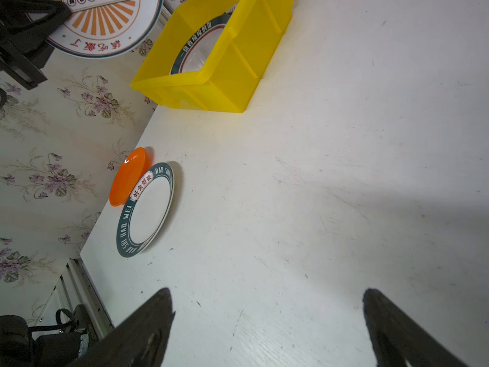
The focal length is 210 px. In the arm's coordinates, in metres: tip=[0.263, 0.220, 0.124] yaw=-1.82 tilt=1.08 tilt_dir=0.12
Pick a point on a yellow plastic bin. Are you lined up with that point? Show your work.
Yellow plastic bin: pixel (218, 88)
Spot straight below the gripper: (338, 299)
Gap right in the picture ≈ -0.116 m
Gap up in the picture ≈ 0.267 m
Picture right, in the arm's axes = (cos(yaw), sin(yaw)) = (cos(-1.82), sin(-1.82)) = (-0.247, -0.969)
Picture up, in the arm's axes = (-sin(yaw), cos(yaw)) = (0.969, -0.247)
Move = gap right × picture right + gap up × picture up = -0.116 × (-0.247, -0.969) + 0.267 × (0.969, -0.247) = (0.287, 0.046) m
Goal = tip + move = (0.263, 0.220) + (0.287, 0.046) = (0.550, 0.266) m
Distance to move = √(0.287² + 0.046²) = 0.291 m
Lined up (within 0.02 m)? 0.291 ≥ 0.02, so no
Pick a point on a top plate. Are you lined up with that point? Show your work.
Top plate: pixel (104, 31)
Spot straight below the gripper: (338, 299)
Gap right in the picture ≈ -0.201 m
Gap up in the picture ≈ 0.294 m
Picture right, in the arm's axes = (cos(yaw), sin(yaw)) = (cos(-1.82), sin(-1.82)) = (-0.247, -0.969)
Picture up, in the arm's axes = (-sin(yaw), cos(yaw)) = (0.969, -0.247)
Move = gap right × picture right + gap up × picture up = -0.201 × (-0.247, -0.969) + 0.294 × (0.969, -0.247) = (0.335, 0.122) m
Goal = tip + move = (0.263, 0.220) + (0.335, 0.122) = (0.598, 0.342) m
Distance to move = √(0.335² + 0.122²) = 0.357 m
Lined up (within 0.02 m)? 0.357 ≥ 0.02, so no
